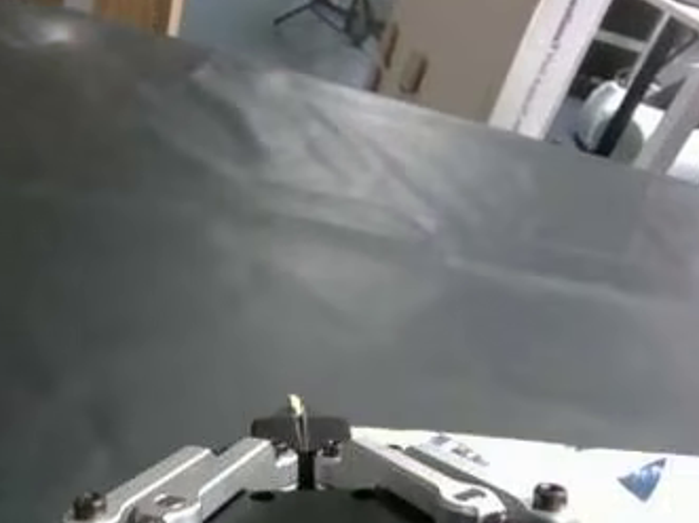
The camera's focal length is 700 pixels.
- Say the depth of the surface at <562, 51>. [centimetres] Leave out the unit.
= 114.5
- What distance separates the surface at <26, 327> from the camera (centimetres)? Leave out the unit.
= 23.0
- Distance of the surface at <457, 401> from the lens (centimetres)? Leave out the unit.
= 27.3
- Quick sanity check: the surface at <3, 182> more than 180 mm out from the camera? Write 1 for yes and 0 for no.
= 1
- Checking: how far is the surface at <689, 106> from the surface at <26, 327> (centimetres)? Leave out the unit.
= 154.3
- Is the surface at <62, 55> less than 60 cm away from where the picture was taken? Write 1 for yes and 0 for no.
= 1
